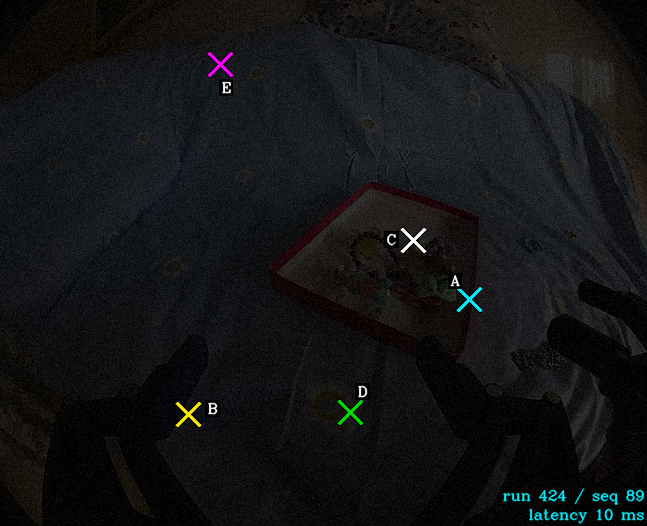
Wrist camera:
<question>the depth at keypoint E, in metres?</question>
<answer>0.506</answer>
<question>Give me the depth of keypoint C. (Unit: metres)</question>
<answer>0.346</answer>
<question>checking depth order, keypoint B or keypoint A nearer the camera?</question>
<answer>keypoint B</answer>
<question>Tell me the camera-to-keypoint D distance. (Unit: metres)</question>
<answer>0.176</answer>
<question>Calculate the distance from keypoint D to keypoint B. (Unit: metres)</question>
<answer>0.160</answer>
